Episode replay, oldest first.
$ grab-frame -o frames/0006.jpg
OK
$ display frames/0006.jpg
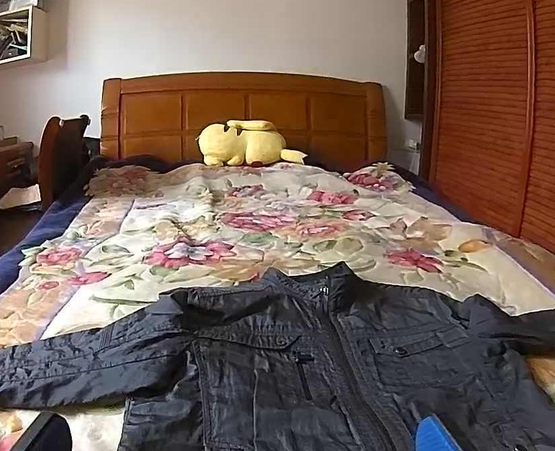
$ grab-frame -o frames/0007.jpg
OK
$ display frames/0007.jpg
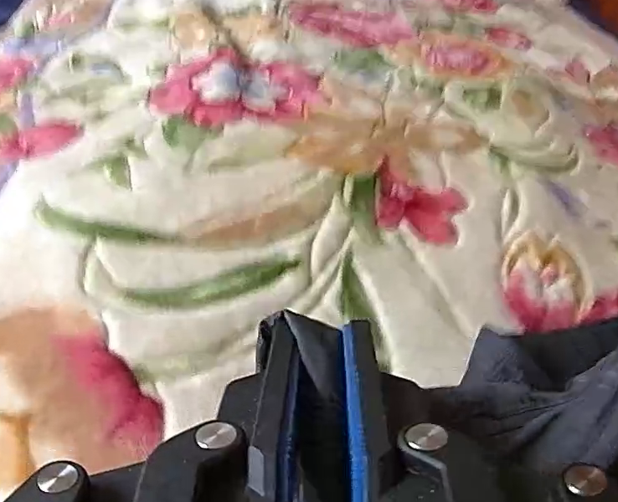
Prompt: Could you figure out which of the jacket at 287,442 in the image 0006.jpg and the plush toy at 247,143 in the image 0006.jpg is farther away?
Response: Of the pair the jacket at 287,442 in the image 0006.jpg and the plush toy at 247,143 in the image 0006.jpg, the one farther out is the plush toy.

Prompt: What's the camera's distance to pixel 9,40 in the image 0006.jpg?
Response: Along the camera's viewing axis, pixel 9,40 in the image 0006.jpg is 64.9 in out.

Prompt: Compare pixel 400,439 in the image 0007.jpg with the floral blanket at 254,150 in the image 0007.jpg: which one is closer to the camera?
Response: From the camera's viewpoint, the closer of pixel 400,439 in the image 0007.jpg and the floral blanket at 254,150 in the image 0007.jpg is pixel 400,439 in the image 0007.jpg.

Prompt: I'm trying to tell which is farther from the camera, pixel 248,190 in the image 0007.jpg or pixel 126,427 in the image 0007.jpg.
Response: Comparing how far pixel 248,190 in the image 0007.jpg and pixel 126,427 in the image 0007.jpg are from the camera, the farther is pixel 248,190 in the image 0007.jpg.

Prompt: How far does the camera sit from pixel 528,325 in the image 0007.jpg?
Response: Judging by eye, pixel 528,325 in the image 0007.jpg is 14.2 in from the camera.

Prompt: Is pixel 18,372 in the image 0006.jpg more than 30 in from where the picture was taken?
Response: No.

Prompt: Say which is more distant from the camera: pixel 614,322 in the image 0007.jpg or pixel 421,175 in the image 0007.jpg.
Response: Of pixel 614,322 in the image 0007.jpg and pixel 421,175 in the image 0007.jpg, the one farther from the camera is pixel 421,175 in the image 0007.jpg.

